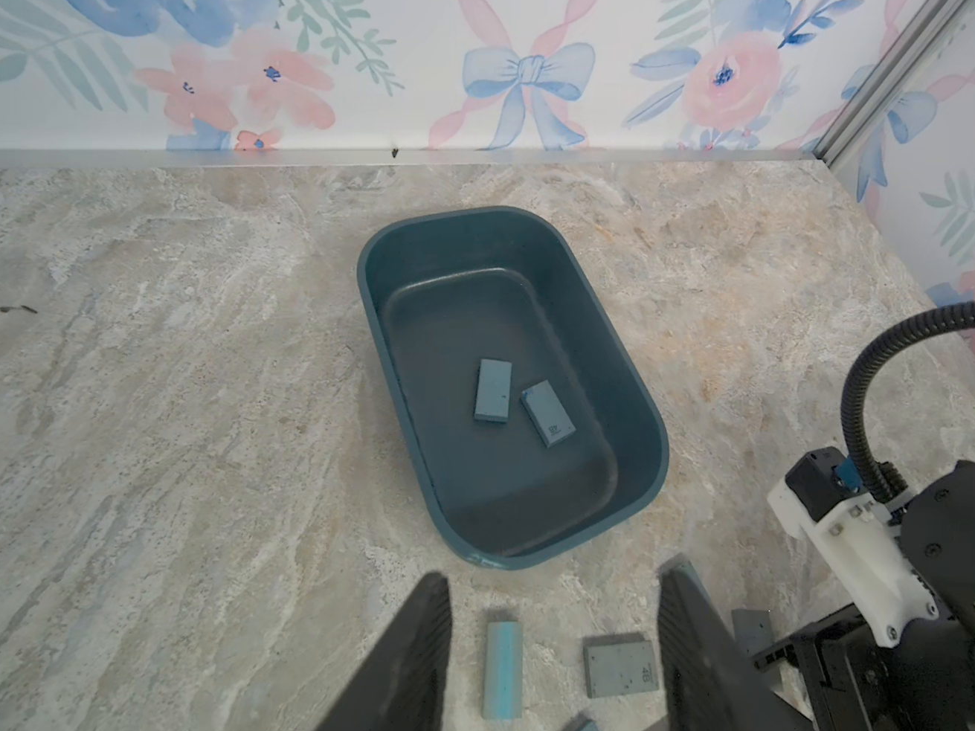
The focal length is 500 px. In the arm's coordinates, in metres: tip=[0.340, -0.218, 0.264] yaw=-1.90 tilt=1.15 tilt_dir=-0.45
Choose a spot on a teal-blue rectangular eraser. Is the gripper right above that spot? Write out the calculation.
Teal-blue rectangular eraser: at (506, 635)
Where the gripper would land: (441, 680)
Gap right in the image ~ 0.033 m
Gap up in the image ~ 0.020 m
Image right, in the arm's axes = (cos(yaw), sin(yaw)) = (cos(-1.90), sin(-1.90)) = (-0.323, -0.946)
Image up, in the arm's axes = (-sin(yaw), cos(yaw)) = (0.946, -0.323)
Move = gap right * image right + gap up * image up = 0.033 * (-0.323, -0.946) + 0.020 * (0.946, -0.323) = (0.008, -0.038) m
Goal = tip + move = (0.340, -0.218) + (0.008, -0.038) = (0.348, -0.256) m
Length of the move = sqrt(0.008**2 + (-0.038)**2) = 0.039 m
Lined up (within 0.02 m)? 0.039 >= 0.02, so no
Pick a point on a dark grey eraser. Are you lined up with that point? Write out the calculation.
Dark grey eraser: at (491, 402)
Where the gripper would land: (441, 680)
Gap right in the image ~ 0.013 m
Gap up in the image ~ 0.158 m
Image right, in the arm's axes = (cos(yaw), sin(yaw)) = (cos(-1.90), sin(-1.90)) = (-0.323, -0.946)
Image up, in the arm's axes = (-sin(yaw), cos(yaw)) = (0.946, -0.323)
Move = gap right * image right + gap up * image up = 0.013 * (-0.323, -0.946) + 0.158 * (0.946, -0.323) = (0.145, -0.063) m
Goal = tip + move = (0.340, -0.218) + (0.145, -0.063) = (0.485, -0.281) m
Length of the move = sqrt(0.145**2 + (-0.063)**2) = 0.158 m
Lined up (within 0.02 m)? 0.158 >= 0.02, so no
